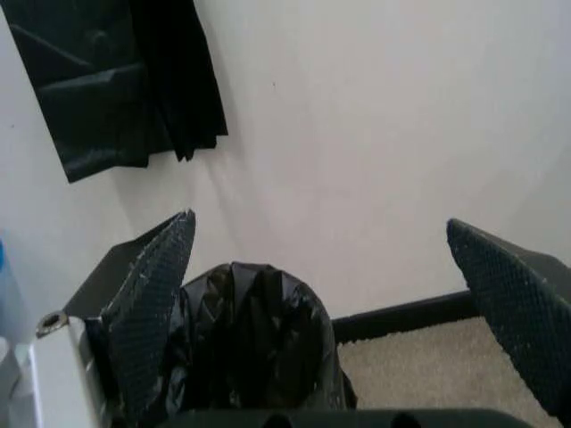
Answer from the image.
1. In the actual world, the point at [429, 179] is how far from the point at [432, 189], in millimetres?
16 millimetres
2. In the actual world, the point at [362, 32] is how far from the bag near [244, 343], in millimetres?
408 millimetres
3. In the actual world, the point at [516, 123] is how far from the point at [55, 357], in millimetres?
650 millimetres
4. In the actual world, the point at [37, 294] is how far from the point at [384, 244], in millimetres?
777 millimetres
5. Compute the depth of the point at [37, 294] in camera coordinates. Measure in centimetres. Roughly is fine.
66 centimetres
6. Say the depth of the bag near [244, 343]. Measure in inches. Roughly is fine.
15 inches
